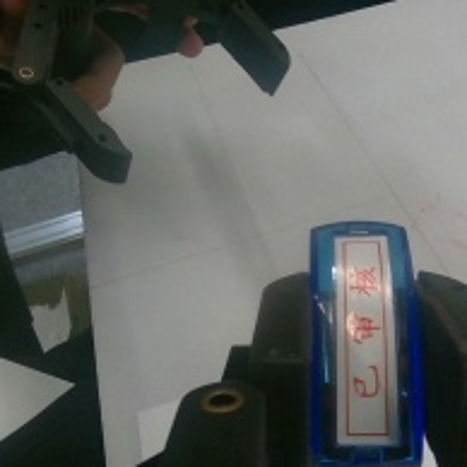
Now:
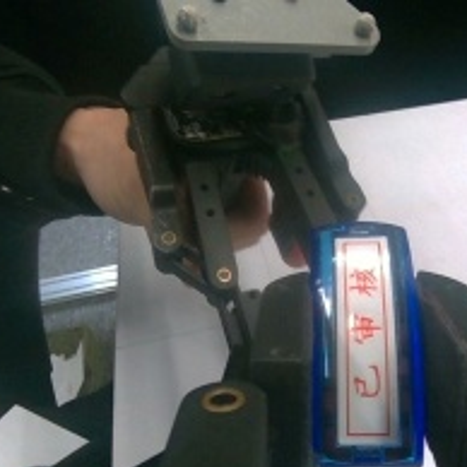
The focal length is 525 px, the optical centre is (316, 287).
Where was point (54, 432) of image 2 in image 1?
[38, 378]
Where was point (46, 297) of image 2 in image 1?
[23, 247]
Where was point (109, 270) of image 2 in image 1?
[82, 214]
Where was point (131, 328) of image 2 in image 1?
[103, 266]
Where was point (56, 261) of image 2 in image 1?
[26, 209]
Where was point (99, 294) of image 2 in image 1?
[77, 240]
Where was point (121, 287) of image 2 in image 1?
[87, 224]
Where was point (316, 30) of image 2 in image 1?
out of view
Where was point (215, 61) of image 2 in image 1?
out of view
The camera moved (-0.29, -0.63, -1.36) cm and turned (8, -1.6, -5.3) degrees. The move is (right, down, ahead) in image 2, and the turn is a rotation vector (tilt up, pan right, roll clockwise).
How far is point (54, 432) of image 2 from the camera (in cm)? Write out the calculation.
Match in image 1: (38, 378)
Lens distortion: small
With the camera's turn undone = (38, 378) rotated by (-8, 1.6, 5.3) degrees = (38, 428)
Disparity in x = 38 - 54 = -16 px
Pixels from centre = 38 - 316 = -278 px
Depth = (focal length · move right - pixels from centre · move ahead) / disparity = (525 · (-0.29) - (-278) · (-1.36)) / (-16) = (-152.25 - 378.08) / (-16) = -530.33 / (-16) = 33.1 cm
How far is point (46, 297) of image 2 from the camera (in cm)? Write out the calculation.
Match in image 1: (23, 247)
Lens distortion: small
With the camera's turn undone = (23, 247) rotated by (-8, 1.6, 5.3) degrees = (45, 295)
Disparity in y = 295 - 297 = -2 px, too small to triangulate
Estimated depth ≈ 132.1 cm
